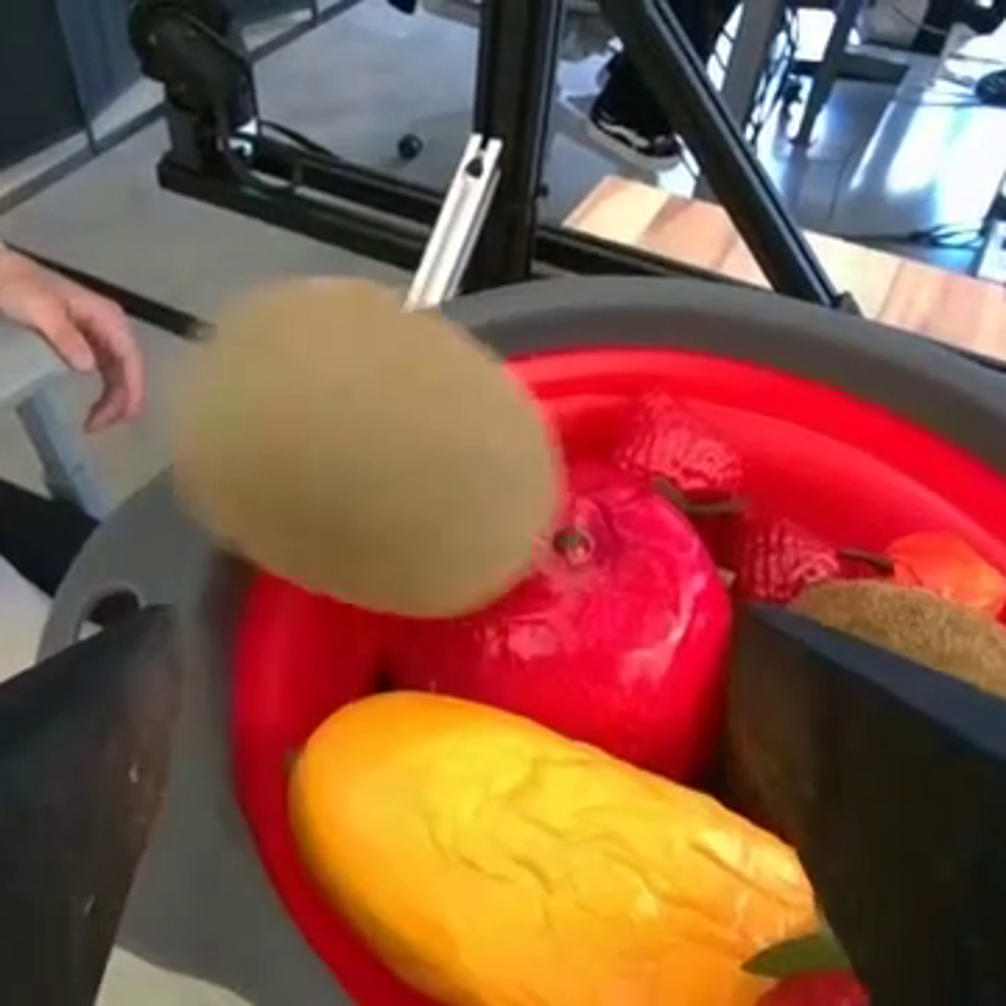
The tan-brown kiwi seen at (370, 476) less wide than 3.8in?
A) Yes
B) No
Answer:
A
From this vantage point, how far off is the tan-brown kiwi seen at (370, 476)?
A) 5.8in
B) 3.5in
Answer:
A
